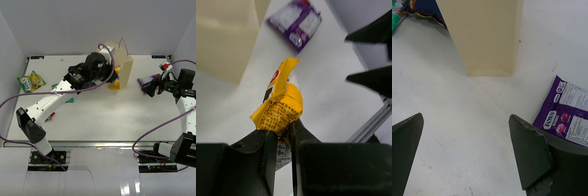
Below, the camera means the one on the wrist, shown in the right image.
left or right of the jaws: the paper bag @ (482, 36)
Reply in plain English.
Relative to the gripper, the paper bag @ (482, 36) is on the right.
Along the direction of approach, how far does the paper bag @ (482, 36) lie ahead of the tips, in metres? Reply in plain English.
Ignoring sideways offset, the paper bag @ (482, 36) is ahead of the fingertips along the tool axis by 0.170m.
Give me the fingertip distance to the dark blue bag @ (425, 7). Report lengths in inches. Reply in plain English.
The dark blue bag @ (425, 7) sits 16.1in from the gripper's fingertips.
